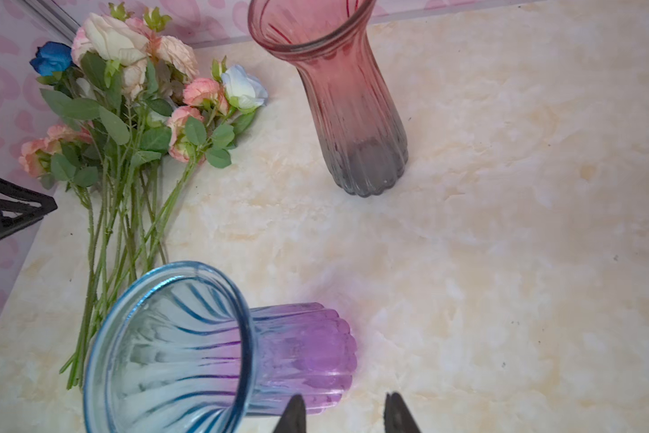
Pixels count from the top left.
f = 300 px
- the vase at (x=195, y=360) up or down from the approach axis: Down
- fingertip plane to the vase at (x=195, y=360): 0.080 meters
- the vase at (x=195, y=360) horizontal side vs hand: Left
